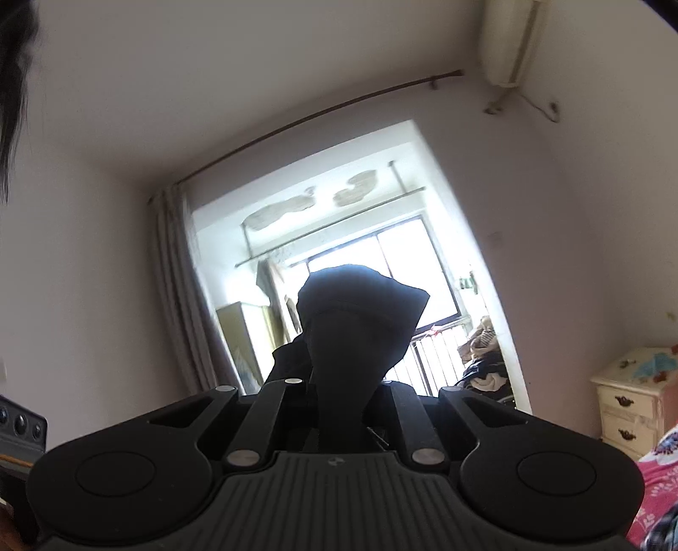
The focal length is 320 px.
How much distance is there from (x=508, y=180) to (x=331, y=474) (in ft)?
5.84

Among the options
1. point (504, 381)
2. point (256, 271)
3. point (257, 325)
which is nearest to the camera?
point (504, 381)

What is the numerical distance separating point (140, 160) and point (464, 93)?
6.570 feet

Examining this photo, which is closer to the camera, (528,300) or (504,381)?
(528,300)

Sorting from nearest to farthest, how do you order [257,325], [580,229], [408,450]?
[408,450]
[580,229]
[257,325]

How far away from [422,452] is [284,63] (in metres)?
1.73

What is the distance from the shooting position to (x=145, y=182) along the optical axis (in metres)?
1.74

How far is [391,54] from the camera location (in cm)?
136.3

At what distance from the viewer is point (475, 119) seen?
149.4 cm

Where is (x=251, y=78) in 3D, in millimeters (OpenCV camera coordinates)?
(-446, -1102, 1311)

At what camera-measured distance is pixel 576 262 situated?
52.00 inches

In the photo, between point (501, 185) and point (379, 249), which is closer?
point (501, 185)

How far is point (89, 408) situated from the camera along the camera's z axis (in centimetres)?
98.8

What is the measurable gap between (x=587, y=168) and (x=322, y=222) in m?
2.34

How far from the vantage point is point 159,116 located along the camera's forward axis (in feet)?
4.29

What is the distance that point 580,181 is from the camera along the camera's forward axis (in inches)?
49.20

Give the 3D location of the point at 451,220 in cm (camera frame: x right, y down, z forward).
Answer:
(63.0, -40.1, 164.1)

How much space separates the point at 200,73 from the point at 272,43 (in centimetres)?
37.8

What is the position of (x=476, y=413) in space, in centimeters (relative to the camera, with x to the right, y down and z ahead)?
(3.7, 3.3, 7.5)

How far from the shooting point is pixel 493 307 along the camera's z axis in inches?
58.81

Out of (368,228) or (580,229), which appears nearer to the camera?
(580,229)

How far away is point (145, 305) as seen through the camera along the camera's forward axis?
5.253ft

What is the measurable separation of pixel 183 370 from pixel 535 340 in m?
1.89
